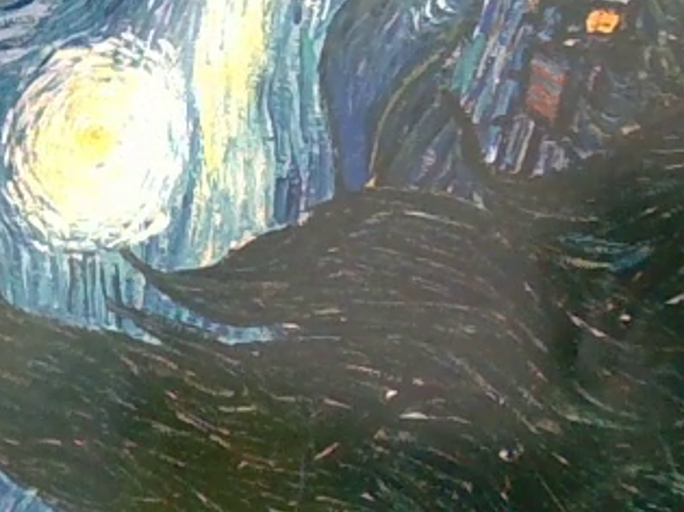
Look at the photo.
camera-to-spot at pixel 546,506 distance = 0.104 m.
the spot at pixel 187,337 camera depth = 0.118 m.
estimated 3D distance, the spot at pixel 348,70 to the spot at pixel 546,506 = 0.059 m.
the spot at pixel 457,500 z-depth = 0.108 m.
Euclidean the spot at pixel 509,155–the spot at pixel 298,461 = 0.048 m.
